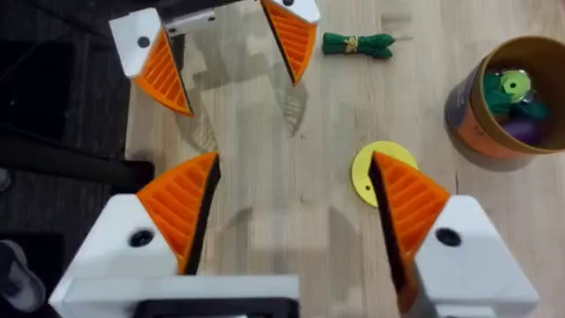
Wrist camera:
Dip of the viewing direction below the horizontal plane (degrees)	79
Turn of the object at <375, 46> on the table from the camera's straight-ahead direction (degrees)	90
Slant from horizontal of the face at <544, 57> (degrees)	84
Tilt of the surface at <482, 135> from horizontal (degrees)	83
